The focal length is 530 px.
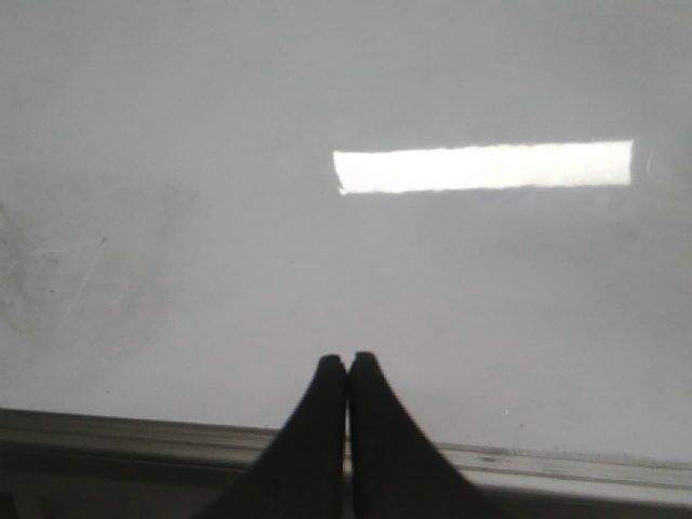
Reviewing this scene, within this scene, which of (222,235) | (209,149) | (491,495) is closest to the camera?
(491,495)

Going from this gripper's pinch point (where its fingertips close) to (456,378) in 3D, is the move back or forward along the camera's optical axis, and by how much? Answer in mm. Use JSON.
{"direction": "forward", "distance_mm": 151}

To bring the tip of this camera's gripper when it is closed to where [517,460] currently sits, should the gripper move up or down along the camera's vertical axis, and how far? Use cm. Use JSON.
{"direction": "down", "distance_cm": 6.7}

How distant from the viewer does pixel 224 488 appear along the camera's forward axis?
28.2 cm

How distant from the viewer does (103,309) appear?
31.5 centimetres

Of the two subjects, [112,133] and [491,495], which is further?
[112,133]

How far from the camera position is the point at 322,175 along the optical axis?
12.67 inches

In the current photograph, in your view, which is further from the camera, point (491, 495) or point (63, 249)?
point (63, 249)

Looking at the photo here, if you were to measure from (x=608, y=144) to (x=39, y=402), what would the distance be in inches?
13.86

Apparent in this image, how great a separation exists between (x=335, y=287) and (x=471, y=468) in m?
0.114

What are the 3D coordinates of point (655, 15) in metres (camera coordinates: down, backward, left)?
(-0.140, -0.321, -0.184)

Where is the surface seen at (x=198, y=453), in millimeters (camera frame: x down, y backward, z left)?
(105, -273, 78)

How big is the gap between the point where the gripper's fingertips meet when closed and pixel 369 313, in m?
0.171

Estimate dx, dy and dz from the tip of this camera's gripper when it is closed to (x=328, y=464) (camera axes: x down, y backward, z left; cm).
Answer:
(-0.2, 4.4, 0.4)

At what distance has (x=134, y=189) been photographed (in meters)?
0.340

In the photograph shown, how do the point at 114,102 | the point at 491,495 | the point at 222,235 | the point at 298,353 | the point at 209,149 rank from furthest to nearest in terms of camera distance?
the point at 114,102 → the point at 209,149 → the point at 222,235 → the point at 298,353 → the point at 491,495

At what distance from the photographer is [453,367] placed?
10.66 inches

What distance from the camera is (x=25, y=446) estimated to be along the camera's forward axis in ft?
0.954

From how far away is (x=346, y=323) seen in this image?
0.288 metres

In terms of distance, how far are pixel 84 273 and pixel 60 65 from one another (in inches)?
6.53

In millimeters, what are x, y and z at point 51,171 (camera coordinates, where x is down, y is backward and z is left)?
(-51, -356, 199)

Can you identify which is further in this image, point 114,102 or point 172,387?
point 114,102

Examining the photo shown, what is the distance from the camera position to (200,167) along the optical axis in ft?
1.110

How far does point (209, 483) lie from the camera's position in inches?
11.16

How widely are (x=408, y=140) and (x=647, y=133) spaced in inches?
5.22

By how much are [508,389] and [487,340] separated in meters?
0.026

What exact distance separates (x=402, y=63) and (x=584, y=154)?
12.4 cm
